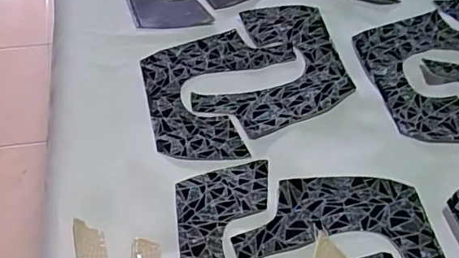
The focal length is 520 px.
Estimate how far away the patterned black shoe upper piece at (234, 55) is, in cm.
61.0
